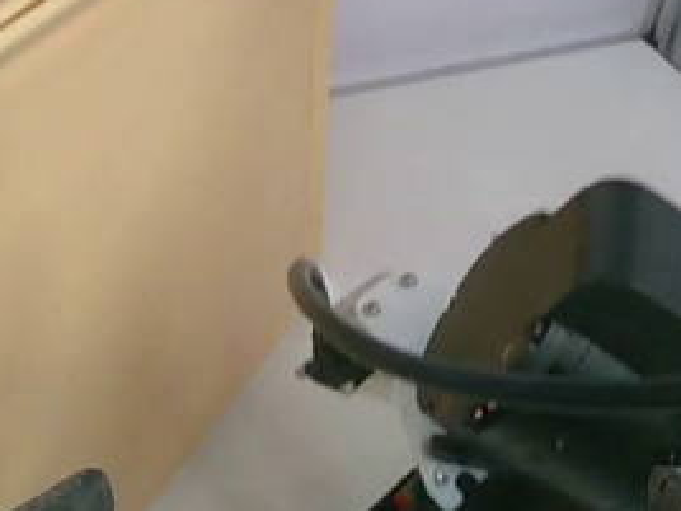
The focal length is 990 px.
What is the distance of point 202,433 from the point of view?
567 mm

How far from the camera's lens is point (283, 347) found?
638 mm

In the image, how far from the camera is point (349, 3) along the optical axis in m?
0.85

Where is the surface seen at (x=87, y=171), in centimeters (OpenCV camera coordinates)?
(-9.2, -3.0, 37.2)

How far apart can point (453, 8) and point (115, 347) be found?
0.56 metres

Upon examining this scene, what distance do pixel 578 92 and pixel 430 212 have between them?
23.3cm

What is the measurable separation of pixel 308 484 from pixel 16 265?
26.3 centimetres

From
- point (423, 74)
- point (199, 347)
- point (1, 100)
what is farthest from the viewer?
point (423, 74)

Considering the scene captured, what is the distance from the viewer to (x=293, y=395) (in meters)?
0.61

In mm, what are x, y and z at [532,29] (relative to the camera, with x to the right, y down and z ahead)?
(180, -210, 948)

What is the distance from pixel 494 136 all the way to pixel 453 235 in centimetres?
13.7

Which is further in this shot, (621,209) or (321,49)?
(321,49)

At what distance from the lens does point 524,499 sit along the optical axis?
0.950 feet

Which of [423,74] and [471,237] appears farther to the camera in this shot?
[423,74]

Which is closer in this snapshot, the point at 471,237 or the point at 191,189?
the point at 191,189

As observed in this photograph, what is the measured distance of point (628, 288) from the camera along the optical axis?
0.628ft

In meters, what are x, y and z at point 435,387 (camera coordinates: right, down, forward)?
(0.020, 0.028, 0.209)

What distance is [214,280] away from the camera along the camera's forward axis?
0.51 metres

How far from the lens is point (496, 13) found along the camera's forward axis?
0.92 meters

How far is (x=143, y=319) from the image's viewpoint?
450 mm

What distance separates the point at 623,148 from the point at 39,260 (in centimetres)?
59.4

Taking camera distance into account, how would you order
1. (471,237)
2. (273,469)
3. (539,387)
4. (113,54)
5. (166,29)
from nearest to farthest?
(539,387)
(113,54)
(166,29)
(273,469)
(471,237)

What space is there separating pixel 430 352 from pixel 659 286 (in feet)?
0.21
